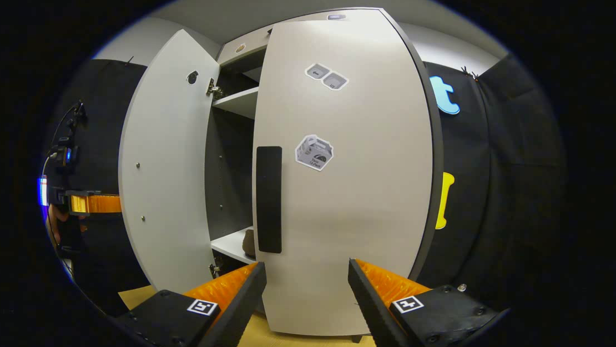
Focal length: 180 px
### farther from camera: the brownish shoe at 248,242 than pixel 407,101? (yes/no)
yes

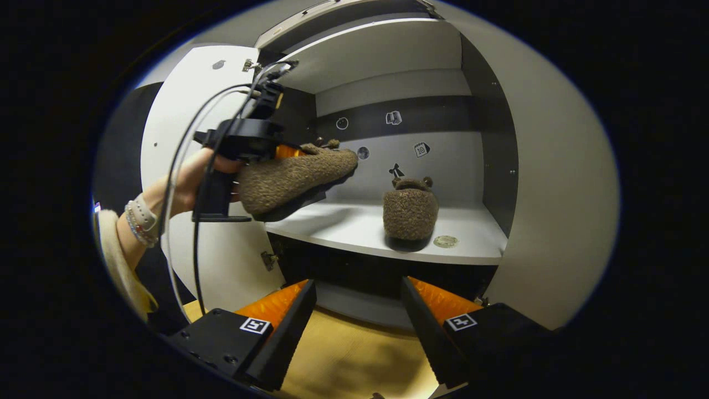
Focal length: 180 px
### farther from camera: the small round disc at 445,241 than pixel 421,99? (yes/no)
no

